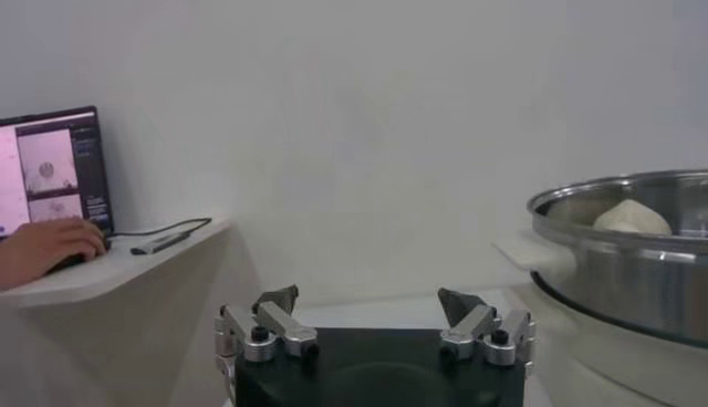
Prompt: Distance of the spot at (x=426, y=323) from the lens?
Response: 60.8 cm

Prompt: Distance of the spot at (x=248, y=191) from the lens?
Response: 72.7 cm

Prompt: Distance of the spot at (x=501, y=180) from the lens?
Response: 67.1 cm

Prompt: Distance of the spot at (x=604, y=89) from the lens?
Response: 62.8 cm

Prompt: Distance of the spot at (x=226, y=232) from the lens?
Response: 74.7 cm

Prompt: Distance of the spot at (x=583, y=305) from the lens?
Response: 30.0 cm

